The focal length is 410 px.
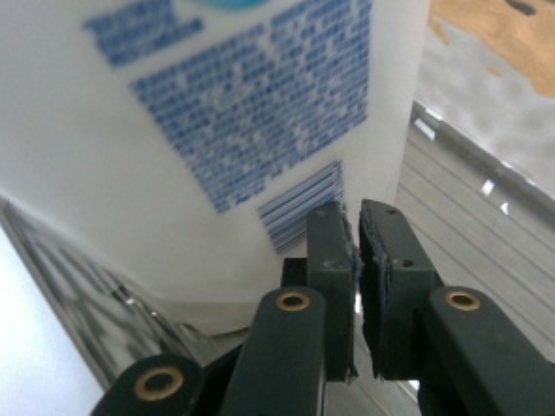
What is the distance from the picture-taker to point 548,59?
12.7 centimetres

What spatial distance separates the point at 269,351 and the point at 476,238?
12.9cm

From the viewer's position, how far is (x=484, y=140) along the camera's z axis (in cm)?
17.3

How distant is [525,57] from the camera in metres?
0.13

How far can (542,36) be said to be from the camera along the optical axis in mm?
124

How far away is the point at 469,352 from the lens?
0.05 m

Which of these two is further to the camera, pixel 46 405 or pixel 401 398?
pixel 46 405

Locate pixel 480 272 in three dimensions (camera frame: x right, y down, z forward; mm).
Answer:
(79, 25, 152)

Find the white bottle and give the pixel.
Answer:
(172, 108)

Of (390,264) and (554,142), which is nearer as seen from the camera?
(390,264)

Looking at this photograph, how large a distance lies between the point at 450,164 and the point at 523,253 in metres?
0.05

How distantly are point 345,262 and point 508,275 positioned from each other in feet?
0.35

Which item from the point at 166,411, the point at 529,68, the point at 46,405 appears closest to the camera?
the point at 166,411

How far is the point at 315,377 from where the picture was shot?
0.05 meters

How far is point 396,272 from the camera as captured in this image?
0.07 meters

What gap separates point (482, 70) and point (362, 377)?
4.90 inches

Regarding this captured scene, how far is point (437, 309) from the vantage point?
0.06 meters

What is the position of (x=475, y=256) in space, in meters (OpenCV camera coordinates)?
(0.078, 0.019, 0.155)
